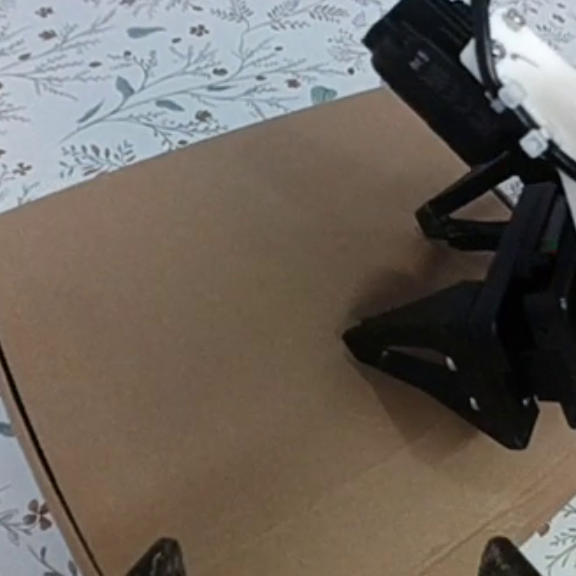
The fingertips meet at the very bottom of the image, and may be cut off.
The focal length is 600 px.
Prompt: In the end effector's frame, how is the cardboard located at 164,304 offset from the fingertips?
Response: left 6.9 centimetres; down 2.8 centimetres; forward 14.5 centimetres

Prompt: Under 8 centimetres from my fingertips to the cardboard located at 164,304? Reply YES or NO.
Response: NO

